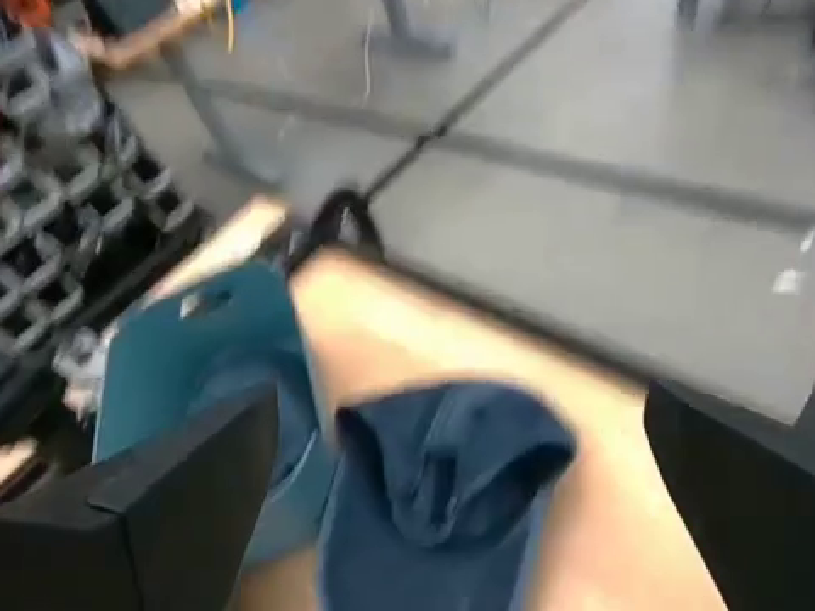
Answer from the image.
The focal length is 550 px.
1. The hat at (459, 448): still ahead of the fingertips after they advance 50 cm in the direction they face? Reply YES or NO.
NO.
